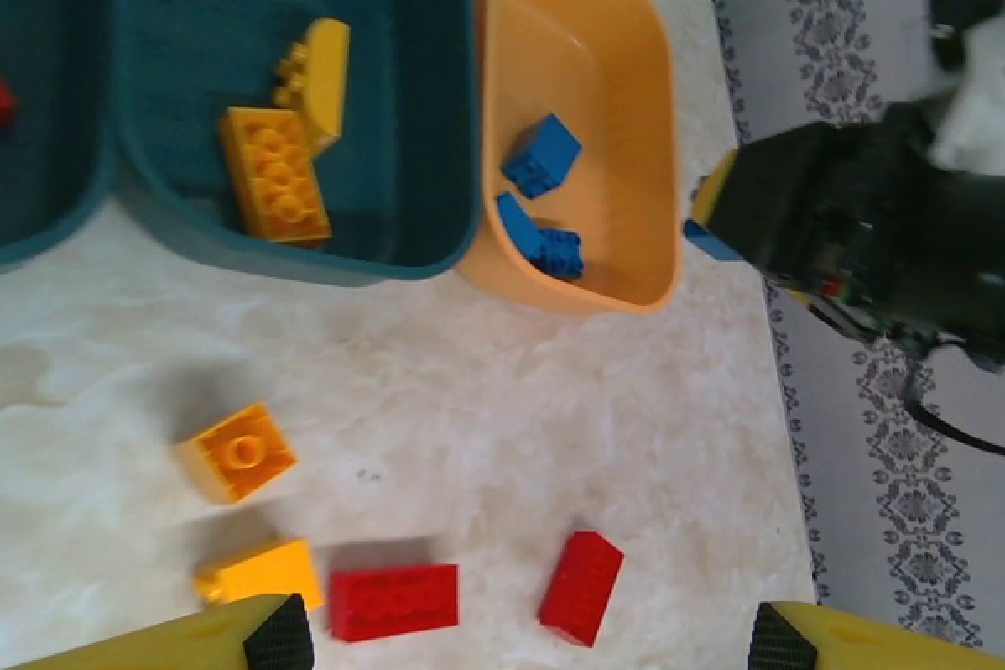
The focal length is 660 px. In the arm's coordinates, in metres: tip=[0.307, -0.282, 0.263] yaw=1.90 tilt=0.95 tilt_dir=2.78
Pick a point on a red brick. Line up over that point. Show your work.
Red brick: at (393, 600)
Going straight down, the gripper lands at: (134, 566)
Error right in the picture ~ 0.111 m
Error up in the picture ~ -0.017 m
Picture right, in the arm's axes = (cos(yaw), sin(yaw)) = (cos(1.90), sin(1.90)) = (-0.323, 0.946)
Picture up, in the arm's axes = (-sin(yaw), cos(yaw)) = (-0.946, -0.323)
Move = error right * picture right + error up * picture up = 0.111 * (-0.323, 0.946) + (-0.017) * (-0.946, -0.323) = (-0.020, 0.110) m
Goal = tip + move = (0.307, -0.282) + (-0.020, 0.110) = (0.287, -0.172) m
Length of the move = sqrt((-0.020)**2 + 0.110**2) = 0.112 m
Lined up before moving (within 0.02 m)? 0.112 >= 0.02, so no
